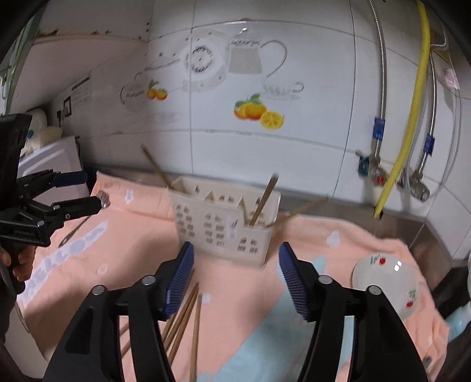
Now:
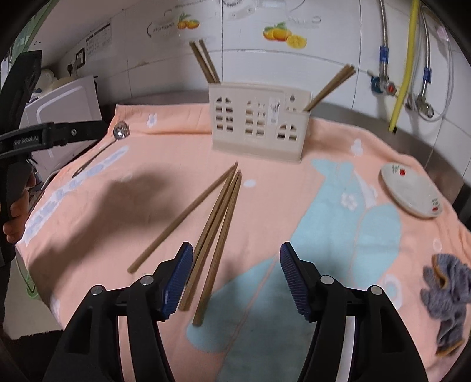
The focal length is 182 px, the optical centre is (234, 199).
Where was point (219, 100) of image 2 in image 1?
[179, 207]
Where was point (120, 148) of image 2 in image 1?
[100, 224]
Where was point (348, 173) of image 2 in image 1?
hidden
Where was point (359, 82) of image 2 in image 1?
[344, 165]
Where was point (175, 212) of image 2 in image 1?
hidden
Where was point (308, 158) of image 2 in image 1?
[274, 260]
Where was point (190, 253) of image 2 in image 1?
on the gripper
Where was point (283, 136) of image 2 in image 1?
[244, 248]
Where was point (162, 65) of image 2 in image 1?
[135, 138]
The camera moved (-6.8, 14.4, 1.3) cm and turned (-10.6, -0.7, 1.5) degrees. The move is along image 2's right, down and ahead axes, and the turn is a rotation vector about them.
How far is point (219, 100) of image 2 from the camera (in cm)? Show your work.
In image 1: (179, 207)
Lens distortion: too large to triangulate
Depth ≈ 30.2 cm
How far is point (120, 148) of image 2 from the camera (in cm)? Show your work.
In image 1: (100, 224)
Lens distortion: too large to triangulate
Depth ≈ 41.4 cm
